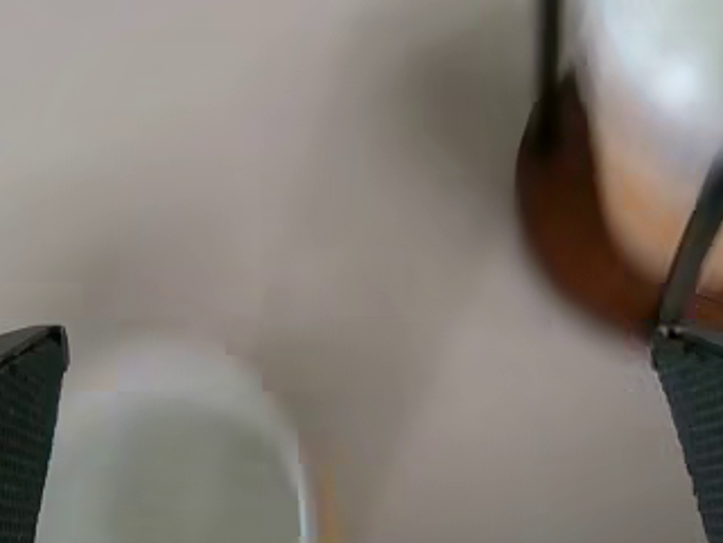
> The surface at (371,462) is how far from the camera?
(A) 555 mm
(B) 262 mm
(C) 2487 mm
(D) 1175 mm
B
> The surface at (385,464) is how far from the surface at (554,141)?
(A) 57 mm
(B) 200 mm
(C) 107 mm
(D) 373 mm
C
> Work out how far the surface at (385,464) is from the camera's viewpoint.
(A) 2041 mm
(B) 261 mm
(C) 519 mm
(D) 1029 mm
B
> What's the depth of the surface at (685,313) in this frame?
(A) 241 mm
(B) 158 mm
A
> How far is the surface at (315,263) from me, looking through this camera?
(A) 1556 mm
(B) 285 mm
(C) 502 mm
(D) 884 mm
B
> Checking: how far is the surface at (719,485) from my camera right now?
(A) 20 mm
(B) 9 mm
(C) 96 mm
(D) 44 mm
C
